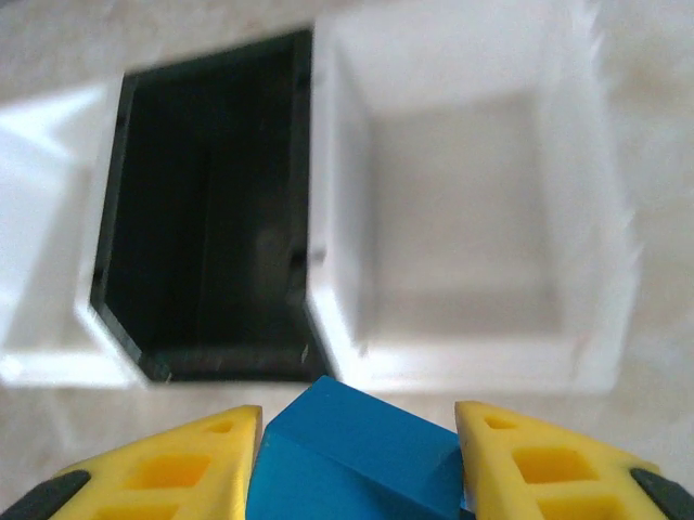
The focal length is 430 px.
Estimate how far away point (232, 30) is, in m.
0.340
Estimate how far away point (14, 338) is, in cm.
28.6
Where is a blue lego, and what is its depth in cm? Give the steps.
Location: (343, 454)
Opposite edges: (259, 448), (459, 448)
Apparent size = 459 - 259 = 200 px
Real size ≈ 3.5 cm
Distance from the camera = focal length × real size / apparent size = 430 × 3.5 / 200 = 7.5 cm
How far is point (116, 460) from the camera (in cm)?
6.6
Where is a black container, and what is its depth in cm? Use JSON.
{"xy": [198, 287], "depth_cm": 28.6}
